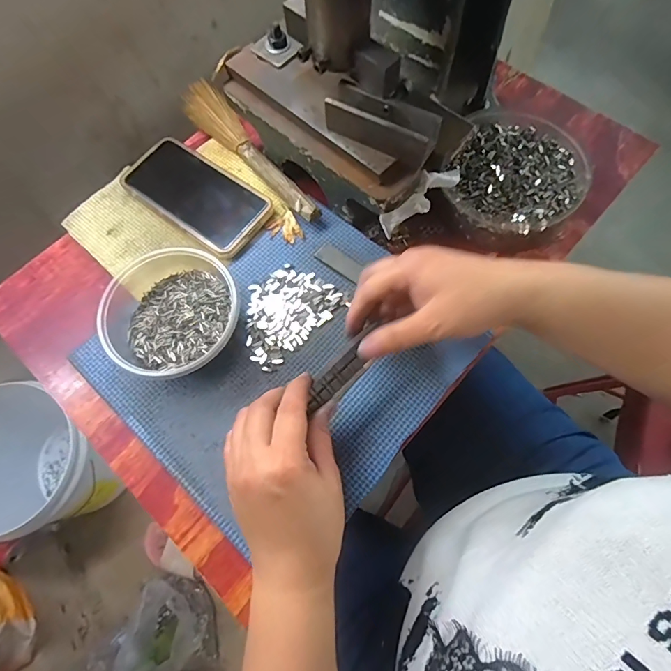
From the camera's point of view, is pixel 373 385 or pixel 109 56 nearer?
pixel 373 385

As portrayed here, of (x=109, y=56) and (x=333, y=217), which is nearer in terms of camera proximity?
(x=333, y=217)

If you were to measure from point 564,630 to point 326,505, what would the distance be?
134 mm

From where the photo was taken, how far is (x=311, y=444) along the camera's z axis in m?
0.286

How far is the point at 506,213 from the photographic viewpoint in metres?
0.384

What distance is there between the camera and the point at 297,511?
24.6cm

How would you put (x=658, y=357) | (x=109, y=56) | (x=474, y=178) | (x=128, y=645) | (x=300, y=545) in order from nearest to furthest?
1. (x=300, y=545)
2. (x=658, y=357)
3. (x=474, y=178)
4. (x=109, y=56)
5. (x=128, y=645)

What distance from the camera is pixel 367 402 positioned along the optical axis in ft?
1.158

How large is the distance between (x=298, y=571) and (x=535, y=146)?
42.1 cm

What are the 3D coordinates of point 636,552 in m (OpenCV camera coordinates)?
(0.138, 0.099, 0.190)

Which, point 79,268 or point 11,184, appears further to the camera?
point 11,184

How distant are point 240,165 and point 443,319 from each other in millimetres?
300

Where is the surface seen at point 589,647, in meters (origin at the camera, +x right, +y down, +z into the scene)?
(0.109, 0.134, 0.178)

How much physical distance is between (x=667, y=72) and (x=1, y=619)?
2.291 m

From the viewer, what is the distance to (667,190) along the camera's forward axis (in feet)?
4.408

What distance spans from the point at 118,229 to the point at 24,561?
0.799 metres

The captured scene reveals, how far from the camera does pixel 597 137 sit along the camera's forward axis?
0.454m

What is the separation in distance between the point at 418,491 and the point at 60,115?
66.0cm

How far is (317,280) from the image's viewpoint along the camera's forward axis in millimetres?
394

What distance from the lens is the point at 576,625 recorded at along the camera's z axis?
186 millimetres

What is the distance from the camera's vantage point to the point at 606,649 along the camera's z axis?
17.4 cm

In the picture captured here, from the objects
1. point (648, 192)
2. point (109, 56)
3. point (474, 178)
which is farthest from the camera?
point (648, 192)

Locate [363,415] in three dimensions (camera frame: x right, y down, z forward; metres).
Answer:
(0.024, 0.067, 0.349)
